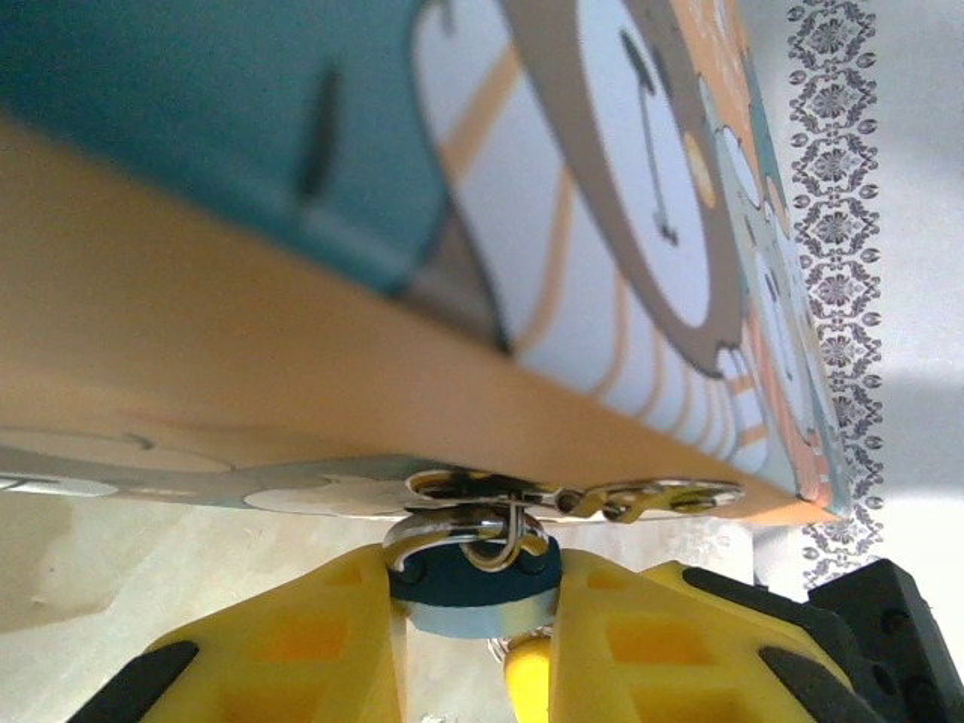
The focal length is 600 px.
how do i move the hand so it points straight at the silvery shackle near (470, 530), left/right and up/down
1 mm left / 17 mm up.

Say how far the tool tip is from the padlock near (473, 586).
~12 mm.

